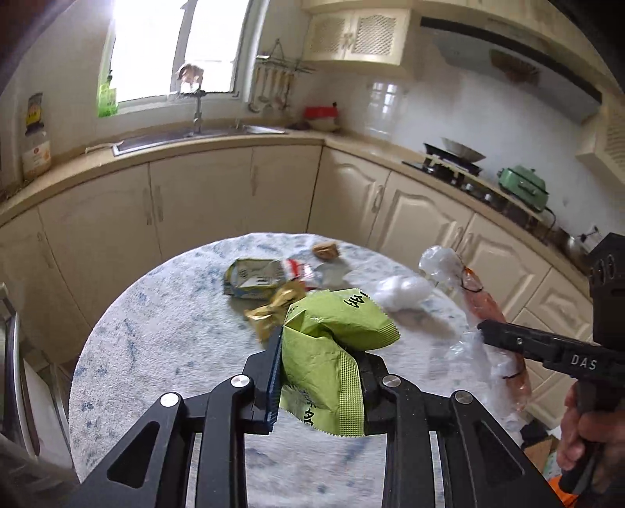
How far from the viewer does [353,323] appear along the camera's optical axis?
0.095 m

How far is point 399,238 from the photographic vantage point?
1.073m

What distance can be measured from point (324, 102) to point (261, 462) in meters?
2.068

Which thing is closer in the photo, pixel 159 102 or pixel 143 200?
pixel 143 200

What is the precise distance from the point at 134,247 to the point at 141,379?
2.404 ft

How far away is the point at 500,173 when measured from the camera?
2.526 ft

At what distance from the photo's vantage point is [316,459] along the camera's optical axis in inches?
6.57

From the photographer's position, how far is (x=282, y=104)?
138.2cm

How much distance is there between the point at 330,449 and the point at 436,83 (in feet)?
5.682

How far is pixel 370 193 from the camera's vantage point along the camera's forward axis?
1.085m

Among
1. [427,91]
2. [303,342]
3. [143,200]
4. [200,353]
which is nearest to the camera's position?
[303,342]

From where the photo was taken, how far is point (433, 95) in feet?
3.551

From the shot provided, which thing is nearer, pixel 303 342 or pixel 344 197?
pixel 303 342

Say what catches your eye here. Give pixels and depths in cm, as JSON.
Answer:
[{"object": "crumpled green packet", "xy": [332, 336], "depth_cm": 9.7}]

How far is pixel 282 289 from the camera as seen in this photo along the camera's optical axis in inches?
10.52

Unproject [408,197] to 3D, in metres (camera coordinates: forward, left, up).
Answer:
(0.967, -0.400, 0.322)

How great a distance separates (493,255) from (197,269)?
995 millimetres

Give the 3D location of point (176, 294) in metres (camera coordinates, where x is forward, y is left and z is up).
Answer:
(0.286, 0.181, -0.028)
